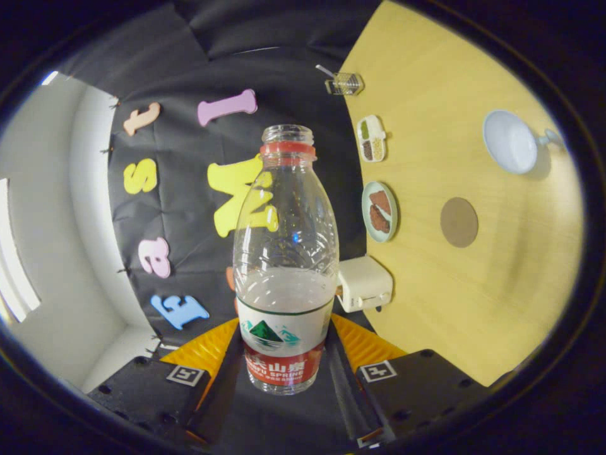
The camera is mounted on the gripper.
**Question:** Please report the distance between the lens and the uncapped bottle at 285,253.
**Answer:** Around 97 millimetres

**Question:** i need the depth for the point at 112,230
**Answer:** Around 950 millimetres

**Question:** Is the point at 198,196 farther from the camera than the point at 253,246, or is it the other way around?
**Answer:** The point at 198,196

**Question:** Which one's nearer, the point at 124,217 or the point at 249,103?
**Answer:** The point at 249,103

